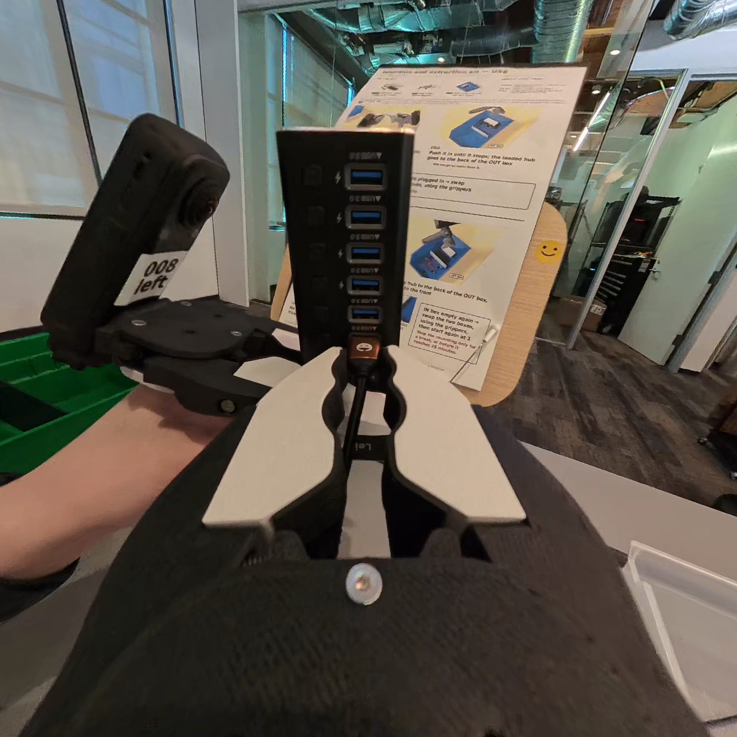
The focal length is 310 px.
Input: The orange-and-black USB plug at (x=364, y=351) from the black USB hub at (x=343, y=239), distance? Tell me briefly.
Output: Around 5 cm.
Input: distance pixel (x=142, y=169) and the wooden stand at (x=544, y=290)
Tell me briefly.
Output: 34 cm
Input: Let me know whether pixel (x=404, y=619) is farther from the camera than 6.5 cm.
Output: no
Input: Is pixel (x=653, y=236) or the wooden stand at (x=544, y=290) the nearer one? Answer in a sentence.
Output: That would be the wooden stand at (x=544, y=290).
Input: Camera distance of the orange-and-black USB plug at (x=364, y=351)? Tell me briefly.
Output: Roughly 14 cm.
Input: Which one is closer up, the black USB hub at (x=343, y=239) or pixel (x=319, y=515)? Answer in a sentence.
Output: Pretty sure it's pixel (x=319, y=515).
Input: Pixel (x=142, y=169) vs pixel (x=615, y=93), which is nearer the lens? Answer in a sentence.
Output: That's pixel (x=142, y=169).
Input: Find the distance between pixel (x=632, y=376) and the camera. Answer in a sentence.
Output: The depth is 291 cm.
